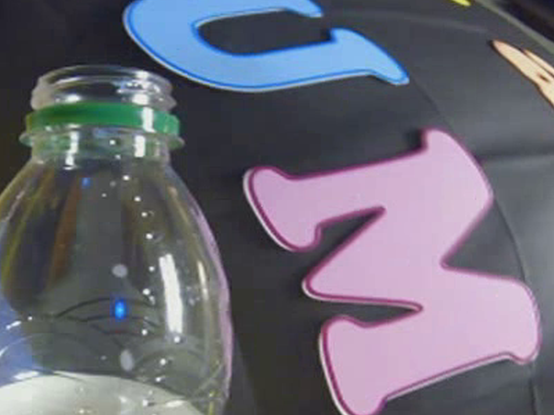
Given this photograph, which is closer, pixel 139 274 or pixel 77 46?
pixel 139 274

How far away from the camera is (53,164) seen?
0.081 metres

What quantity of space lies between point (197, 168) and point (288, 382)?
306 millimetres

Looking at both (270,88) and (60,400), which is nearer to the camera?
(60,400)

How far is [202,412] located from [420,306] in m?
0.468

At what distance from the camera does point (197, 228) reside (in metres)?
0.093

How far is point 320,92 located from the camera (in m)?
0.534

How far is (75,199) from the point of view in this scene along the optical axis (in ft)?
0.254

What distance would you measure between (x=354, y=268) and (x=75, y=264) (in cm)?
44.9

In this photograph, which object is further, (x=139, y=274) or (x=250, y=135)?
(x=250, y=135)

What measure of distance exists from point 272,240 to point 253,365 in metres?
0.168

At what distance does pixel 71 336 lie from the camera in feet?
0.217

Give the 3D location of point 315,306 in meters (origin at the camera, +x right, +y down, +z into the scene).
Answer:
(0.047, 0.125, 0.484)

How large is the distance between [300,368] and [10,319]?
17.95 inches

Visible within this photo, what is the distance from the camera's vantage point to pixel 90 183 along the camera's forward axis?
8.0cm

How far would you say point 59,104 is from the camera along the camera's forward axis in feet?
0.274

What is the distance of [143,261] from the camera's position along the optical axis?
0.254 ft

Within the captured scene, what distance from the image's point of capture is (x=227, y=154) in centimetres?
51.2

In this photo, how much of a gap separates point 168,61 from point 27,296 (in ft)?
1.762

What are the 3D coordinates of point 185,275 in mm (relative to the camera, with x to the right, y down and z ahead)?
(-19, 16, 83)

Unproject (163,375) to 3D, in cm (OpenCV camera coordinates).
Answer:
(-2.2, 3.7, 7.4)
